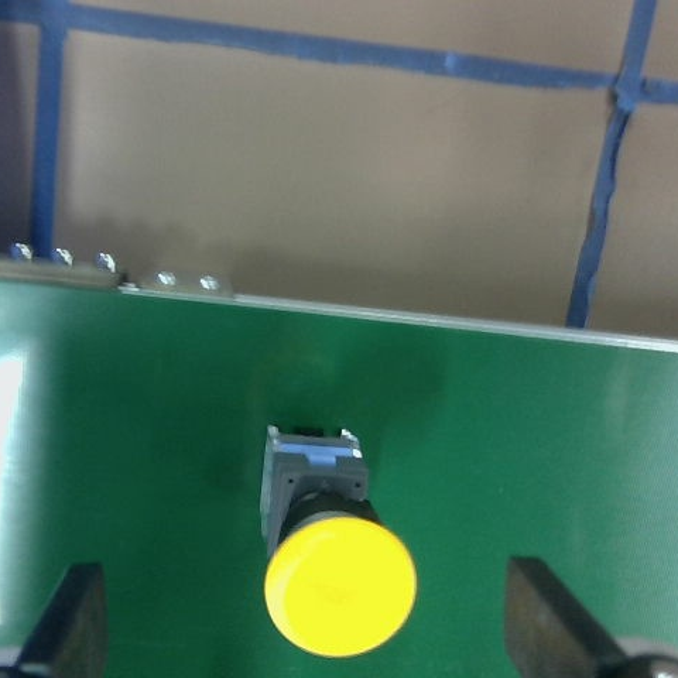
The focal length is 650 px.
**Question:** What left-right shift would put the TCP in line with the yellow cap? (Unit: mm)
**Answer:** Right by 11mm.

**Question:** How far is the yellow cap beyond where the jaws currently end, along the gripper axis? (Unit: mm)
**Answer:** 7mm.

